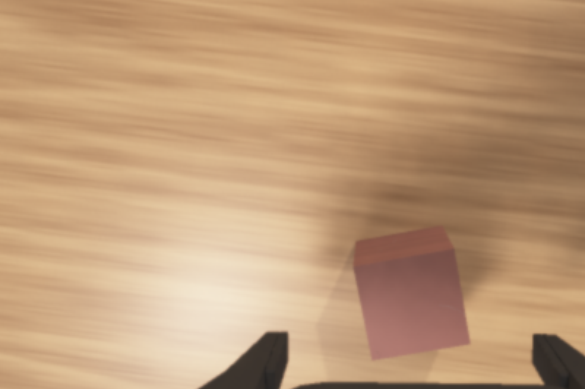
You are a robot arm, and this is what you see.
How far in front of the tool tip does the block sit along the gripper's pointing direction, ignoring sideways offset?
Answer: 0.006 metres.
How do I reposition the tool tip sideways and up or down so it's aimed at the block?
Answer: Right by 0.000 metres; up by 0.013 metres.
